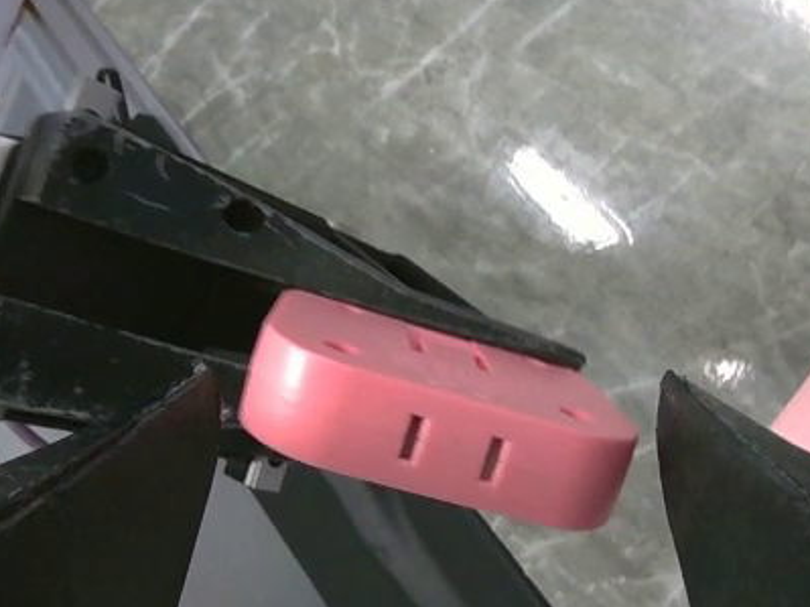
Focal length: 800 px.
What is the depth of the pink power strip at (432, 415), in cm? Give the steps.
Real size ≈ 6.1 cm
Edge pixels: (250, 362), (626, 472)
Apparent size = √((626 − 250)² + (472 − 362)²) = 392 px
Depth = focal length × real size / apparent size = 800 × 6.1 / 392 = 12.4 cm
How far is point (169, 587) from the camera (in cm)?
12.7
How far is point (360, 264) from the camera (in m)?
0.176
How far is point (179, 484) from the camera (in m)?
0.130
